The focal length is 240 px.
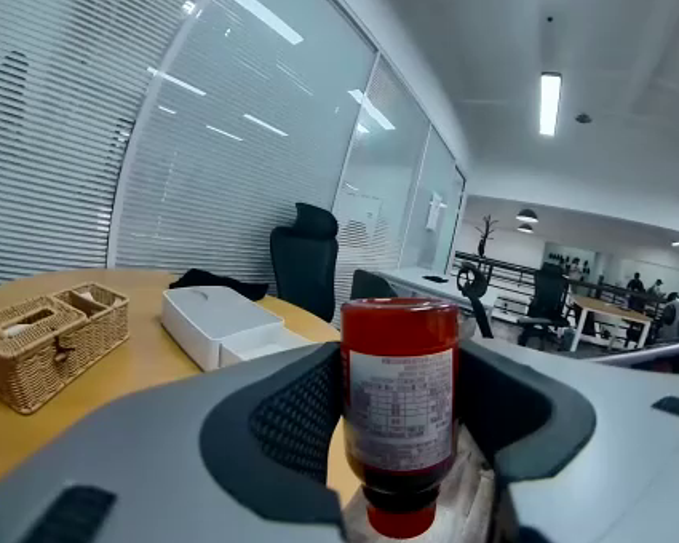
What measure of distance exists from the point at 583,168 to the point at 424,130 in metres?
3.028

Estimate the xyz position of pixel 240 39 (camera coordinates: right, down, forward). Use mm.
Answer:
(-466, -907, 704)

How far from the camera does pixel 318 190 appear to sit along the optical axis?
51.85 inches

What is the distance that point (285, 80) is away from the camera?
3.028 feet

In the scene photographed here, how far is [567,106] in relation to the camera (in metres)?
1.625

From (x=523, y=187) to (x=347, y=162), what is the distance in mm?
3379

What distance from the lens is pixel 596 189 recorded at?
7.440 feet

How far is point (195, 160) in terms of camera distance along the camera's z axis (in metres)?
0.823

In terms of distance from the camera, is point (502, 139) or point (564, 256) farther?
point (564, 256)

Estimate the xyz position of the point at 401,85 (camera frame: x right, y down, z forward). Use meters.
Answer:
(0.443, -1.476, 1.511)

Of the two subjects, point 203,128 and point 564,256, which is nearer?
point 203,128

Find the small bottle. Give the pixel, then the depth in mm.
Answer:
[400,412], 76 mm

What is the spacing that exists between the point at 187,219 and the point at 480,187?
406.2 centimetres

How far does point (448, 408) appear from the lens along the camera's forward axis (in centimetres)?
7.7

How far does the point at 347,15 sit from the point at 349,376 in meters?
1.751

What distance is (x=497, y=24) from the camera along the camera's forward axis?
3.798 ft

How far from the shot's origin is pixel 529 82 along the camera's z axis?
1614mm

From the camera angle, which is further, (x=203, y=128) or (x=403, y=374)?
(x=203, y=128)
